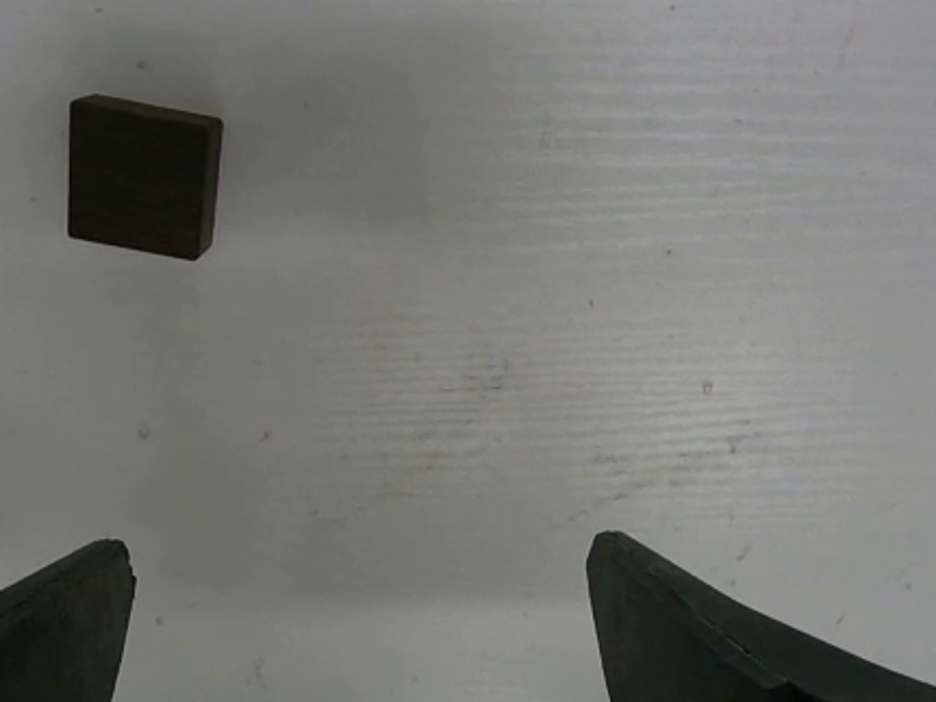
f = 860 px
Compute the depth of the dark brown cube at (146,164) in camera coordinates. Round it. 18 cm
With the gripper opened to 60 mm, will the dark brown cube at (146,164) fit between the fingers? yes
